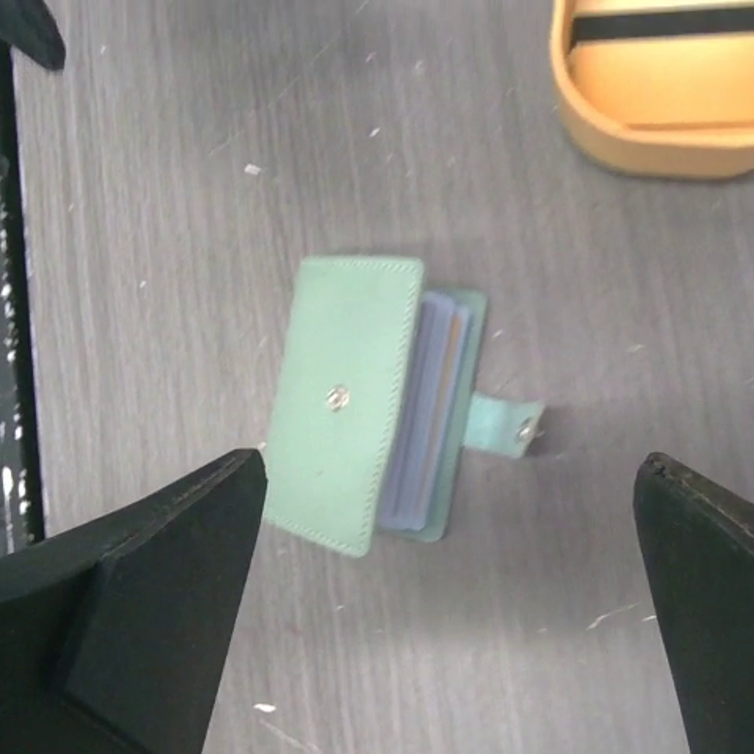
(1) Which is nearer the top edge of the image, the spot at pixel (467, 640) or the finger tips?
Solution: the finger tips
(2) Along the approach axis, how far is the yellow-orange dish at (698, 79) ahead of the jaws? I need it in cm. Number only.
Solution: 18.4
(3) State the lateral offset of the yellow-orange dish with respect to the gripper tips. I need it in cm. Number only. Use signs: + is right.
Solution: +10.0
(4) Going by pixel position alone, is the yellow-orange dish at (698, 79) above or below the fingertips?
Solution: above
